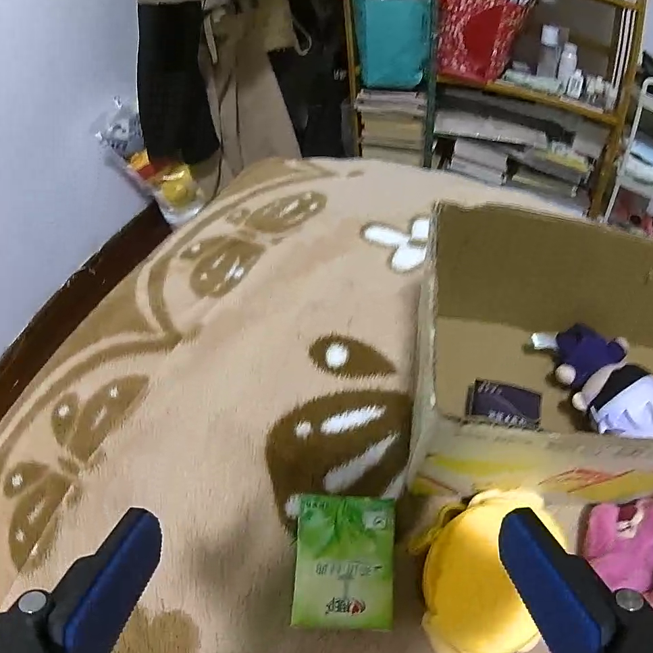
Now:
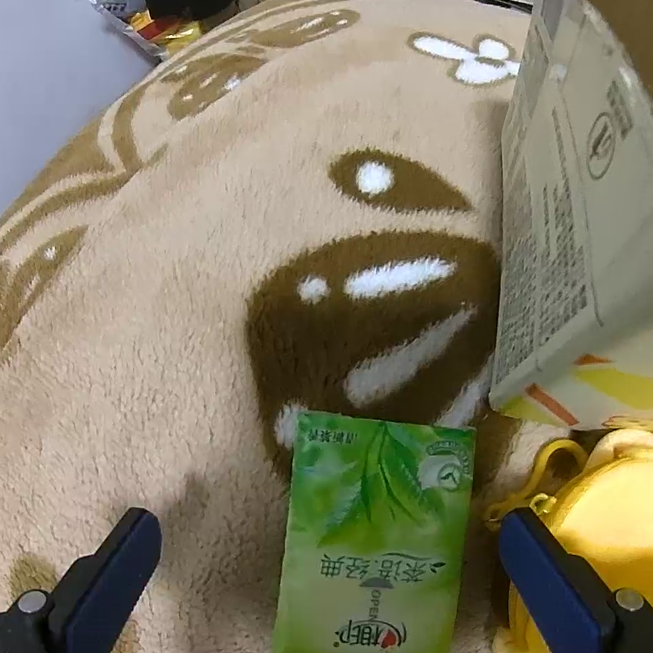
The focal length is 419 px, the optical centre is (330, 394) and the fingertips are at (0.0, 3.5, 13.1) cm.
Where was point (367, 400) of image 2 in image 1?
[336, 489]
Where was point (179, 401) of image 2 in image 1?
[226, 493]
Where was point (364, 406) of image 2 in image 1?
[335, 492]
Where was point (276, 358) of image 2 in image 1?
[283, 467]
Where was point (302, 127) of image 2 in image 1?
[290, 316]
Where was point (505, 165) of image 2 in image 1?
[418, 335]
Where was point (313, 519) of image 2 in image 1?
[310, 545]
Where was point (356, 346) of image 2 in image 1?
[329, 459]
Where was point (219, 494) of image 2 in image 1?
[254, 546]
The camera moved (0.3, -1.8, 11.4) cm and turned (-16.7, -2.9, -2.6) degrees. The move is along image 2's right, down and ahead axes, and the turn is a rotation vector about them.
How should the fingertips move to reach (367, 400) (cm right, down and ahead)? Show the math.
Same point in image 1: (336, 489)
Lens distortion: too large to triangulate
Estimated depth ≈ 14.2 cm
Right of the camera = (x - centre x) · depth / focal length = (367 - 330) · 14.2 / 419 = 1.3 cm
Down from the camera = (y - centre y) · depth / focal length = (400 - 394) · 14.2 / 419 = 0.2 cm
From the fingertips = (right, down, depth) - fingertips = (1.3, 0.2, 14.2) - (0.0, 3.5, 13.1) = (1.3, -3.3, 1.1) cm
Would closing now pinch that exact spot? no
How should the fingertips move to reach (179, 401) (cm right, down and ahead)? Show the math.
Same point in image 1: (226, 493)
Lens distortion: small
With the camera's turn undone = (226, 493) rotated by (16.7, 2.9, 2.6) degrees = (249, 365)
Disparity in x = 249 - 179 = 70 px
Pixels from centre = 249 - 330 = -81 px
Depth = (focal length · move right - pixels from centre · move ahead) / disparity = (419 · 0.3 - (-81) · 11.4) / 70 = (125.7 - (-923.4)) / 70 = 1049.1 / 70 = 15.0 cm
Right of the camera ≈ -5.7 cm
Down from the camera ≈ 0.3 cm
From the fingertips = (right, down, depth) - fingertips = (-5.7, 0.3, 15.0) - (0.0, 3.5, 13.1) = (-5.7, -3.2, 1.9) cm
Would closing now pinch that exact spot? no
